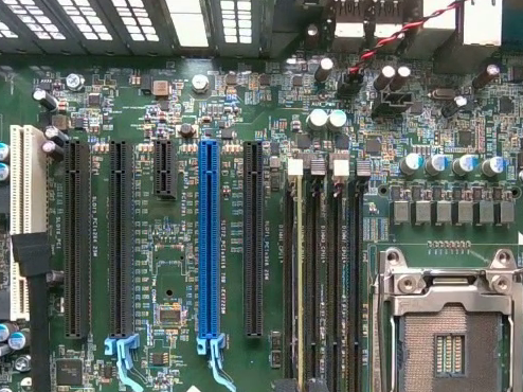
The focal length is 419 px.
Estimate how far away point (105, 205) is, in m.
0.20
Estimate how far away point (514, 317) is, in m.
0.20
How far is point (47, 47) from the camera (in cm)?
18.8
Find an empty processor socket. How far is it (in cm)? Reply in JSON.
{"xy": [454, 352], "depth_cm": 20.1}
